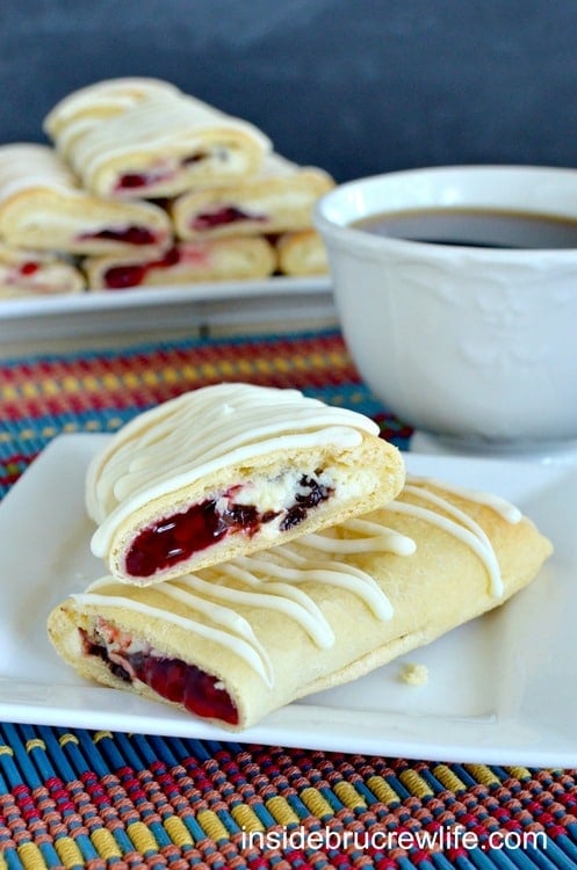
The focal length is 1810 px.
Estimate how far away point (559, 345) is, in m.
0.550
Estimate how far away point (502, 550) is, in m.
0.495
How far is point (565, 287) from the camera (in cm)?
53.8
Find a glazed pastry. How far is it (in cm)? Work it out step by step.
Position in the image: (303, 608)
Opposite edges: (70, 664), (543, 538)
Apparent size = √((543 − 70)² + (664 − 538)²) = 489 px
Physical size ≈ 12.5 cm
Distance from the camera = focal length × physical size ÷ apparent size = 1810 × 12.5 ÷ 489 = 46.3 cm
